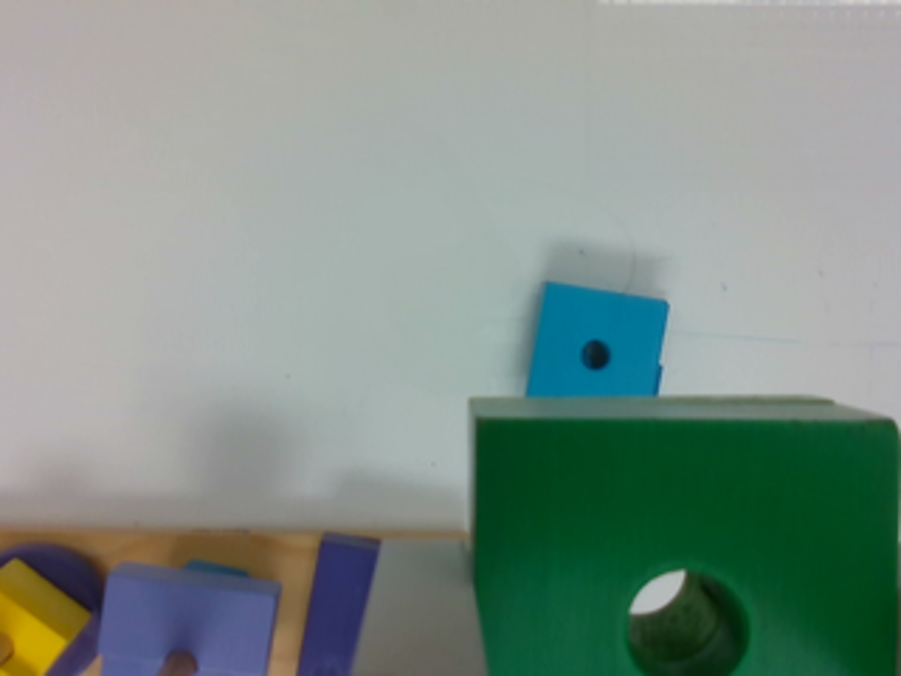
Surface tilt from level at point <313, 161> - 0°
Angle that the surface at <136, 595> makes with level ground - 2°
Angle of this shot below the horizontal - 88°
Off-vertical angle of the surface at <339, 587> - 88°
